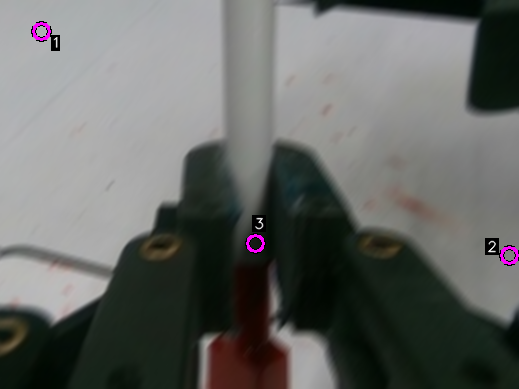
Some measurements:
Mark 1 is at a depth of 13.9 inches.
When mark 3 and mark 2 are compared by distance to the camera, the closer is mark 3.
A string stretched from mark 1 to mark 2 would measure 14.3 inches.
